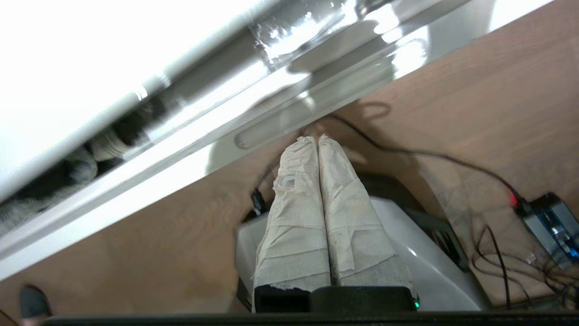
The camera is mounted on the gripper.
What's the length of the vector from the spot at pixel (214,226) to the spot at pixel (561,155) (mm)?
My estimate is 1009 mm.

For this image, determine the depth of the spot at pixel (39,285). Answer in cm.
Around 138 cm.

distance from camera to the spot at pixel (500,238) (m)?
Looks like 0.84 m.

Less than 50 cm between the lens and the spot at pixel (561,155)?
No

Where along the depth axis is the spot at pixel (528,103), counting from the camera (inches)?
About 27 in from the camera.

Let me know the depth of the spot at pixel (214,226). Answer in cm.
102 cm.

